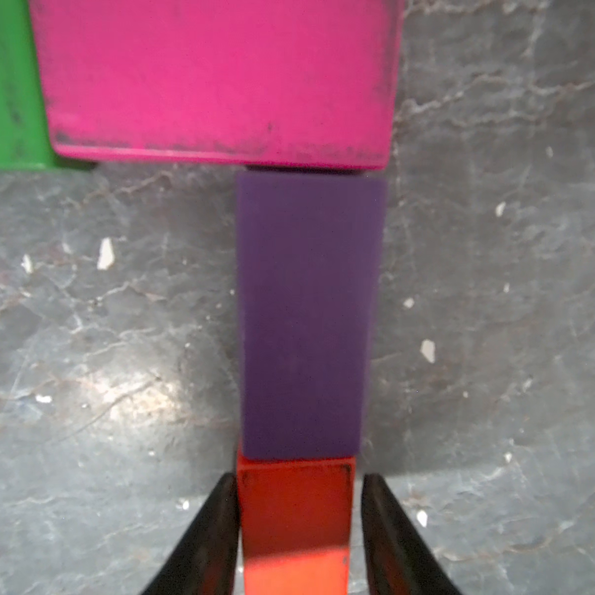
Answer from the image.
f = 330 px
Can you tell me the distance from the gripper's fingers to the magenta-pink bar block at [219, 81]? roughly 95 millimeters
